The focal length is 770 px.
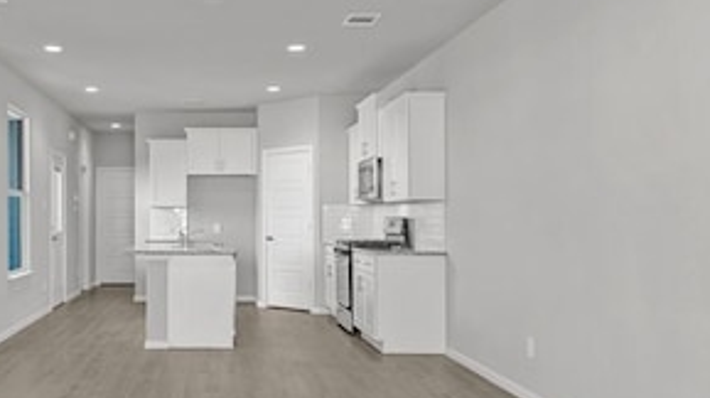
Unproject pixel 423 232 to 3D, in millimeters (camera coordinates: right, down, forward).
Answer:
(593, 314, 7435)

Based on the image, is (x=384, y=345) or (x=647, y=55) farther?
(x=384, y=345)

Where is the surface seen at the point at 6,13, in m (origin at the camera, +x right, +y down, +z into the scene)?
(-2.55, -1.36, 5.25)

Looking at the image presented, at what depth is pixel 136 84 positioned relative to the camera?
27.3ft

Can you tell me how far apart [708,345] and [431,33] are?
379 centimetres

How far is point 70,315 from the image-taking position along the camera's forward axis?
8.77 meters

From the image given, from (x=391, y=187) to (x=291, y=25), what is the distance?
1961mm

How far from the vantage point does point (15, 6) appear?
5.08 m

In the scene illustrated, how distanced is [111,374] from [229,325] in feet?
5.12

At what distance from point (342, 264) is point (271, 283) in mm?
1952

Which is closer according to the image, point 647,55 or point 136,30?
point 647,55

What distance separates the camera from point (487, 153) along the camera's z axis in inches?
237

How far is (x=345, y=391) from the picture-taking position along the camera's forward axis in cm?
533

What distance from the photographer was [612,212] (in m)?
4.27

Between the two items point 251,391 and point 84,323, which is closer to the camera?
point 251,391

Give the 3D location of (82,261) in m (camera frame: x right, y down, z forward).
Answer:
(-4.28, 0.99, 11.46)

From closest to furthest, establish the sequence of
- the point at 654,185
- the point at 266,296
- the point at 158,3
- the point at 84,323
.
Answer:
the point at 654,185, the point at 158,3, the point at 84,323, the point at 266,296

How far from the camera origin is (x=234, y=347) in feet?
23.0

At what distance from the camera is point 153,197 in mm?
10404

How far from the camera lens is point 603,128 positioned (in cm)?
437

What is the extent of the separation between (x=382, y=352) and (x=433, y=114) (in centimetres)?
213

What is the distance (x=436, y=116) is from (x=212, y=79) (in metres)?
2.63

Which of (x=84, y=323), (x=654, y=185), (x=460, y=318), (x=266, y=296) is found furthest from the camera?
(x=266, y=296)
